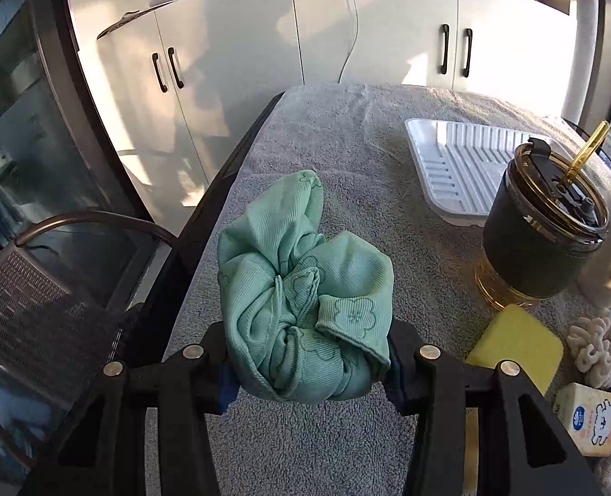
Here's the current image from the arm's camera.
depth at the spot at [331, 159]: 33.6 cm
camera range to the grey towel-covered table near [343, 142]: 36.1 cm
closer: the bunched mint-green flower-print cloth near [307, 286] or the white ribbed plastic tray near [458, 159]: the bunched mint-green flower-print cloth
the white ribbed plastic tray near [458, 159] to the bunched mint-green flower-print cloth near [307, 286] straight line: 32.2 cm
deeper object, the spot at [311, 92] vs the spot at [86, 182]: the spot at [86, 182]
